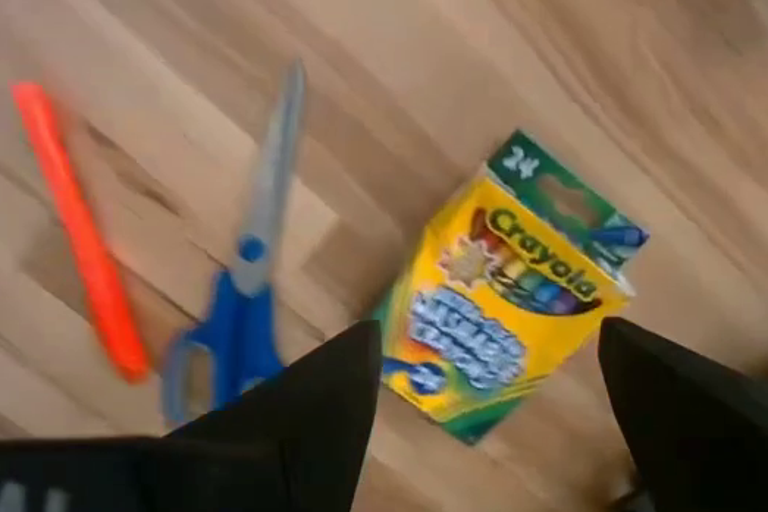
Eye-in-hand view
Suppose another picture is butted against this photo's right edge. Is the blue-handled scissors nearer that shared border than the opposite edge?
no
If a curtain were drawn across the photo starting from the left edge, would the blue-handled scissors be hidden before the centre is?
yes
